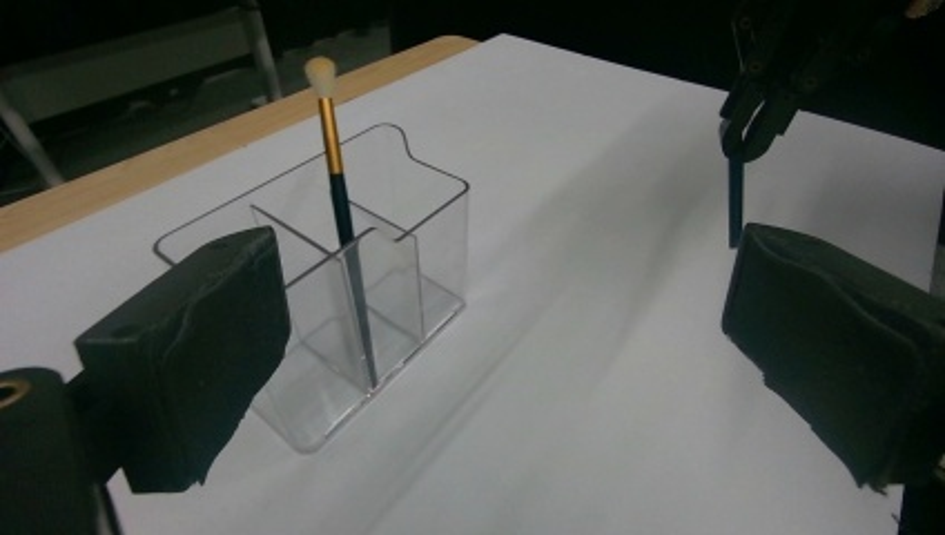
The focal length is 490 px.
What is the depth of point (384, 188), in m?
0.275
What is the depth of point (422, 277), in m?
0.239
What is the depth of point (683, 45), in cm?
88.4
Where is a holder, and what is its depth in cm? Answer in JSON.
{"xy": [384, 284], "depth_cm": 21.5}
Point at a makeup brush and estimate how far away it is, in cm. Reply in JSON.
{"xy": [319, 67], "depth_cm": 22.1}
